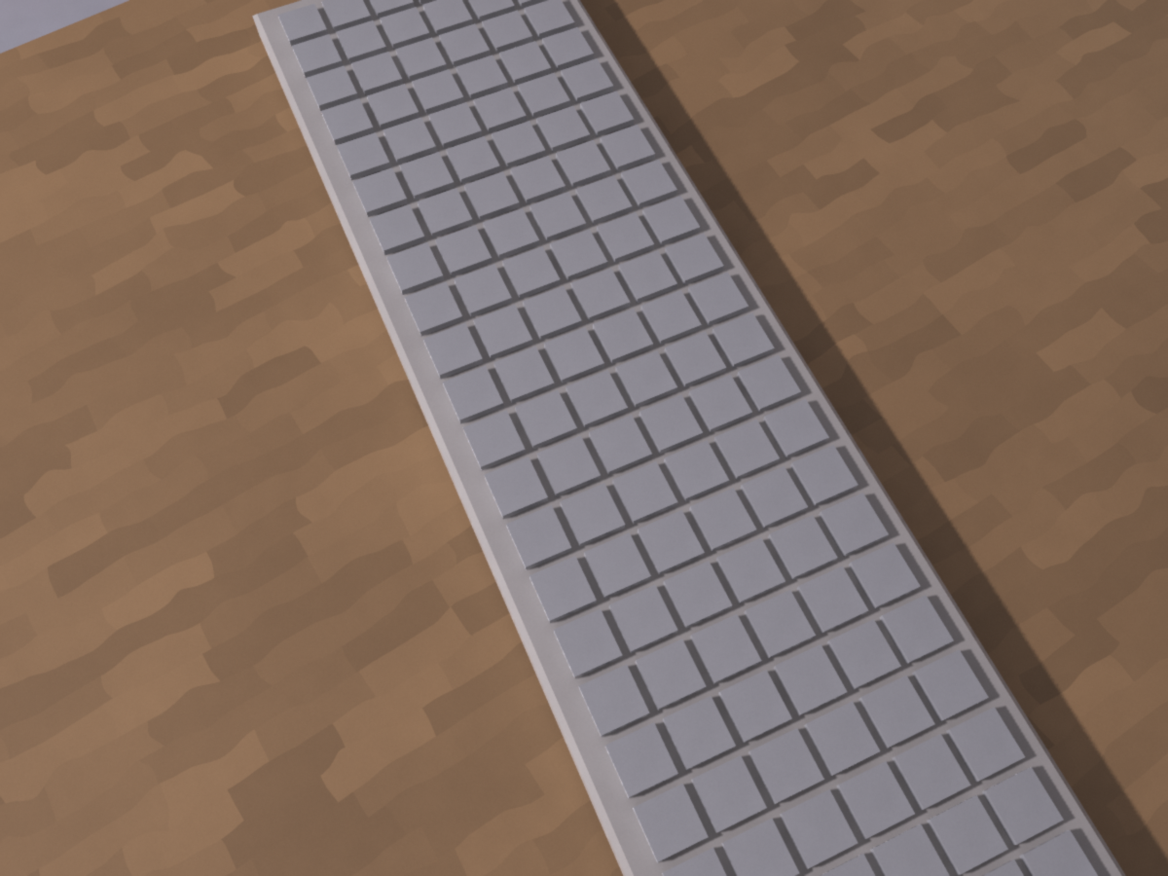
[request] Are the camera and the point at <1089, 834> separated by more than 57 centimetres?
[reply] no
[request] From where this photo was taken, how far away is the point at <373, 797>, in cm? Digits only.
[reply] 31.2
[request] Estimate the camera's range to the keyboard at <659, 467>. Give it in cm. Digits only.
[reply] 34.1
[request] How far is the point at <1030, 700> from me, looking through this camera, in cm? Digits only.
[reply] 32.6
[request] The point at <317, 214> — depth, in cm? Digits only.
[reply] 40.5
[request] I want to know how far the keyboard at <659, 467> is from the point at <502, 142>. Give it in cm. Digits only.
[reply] 14.9
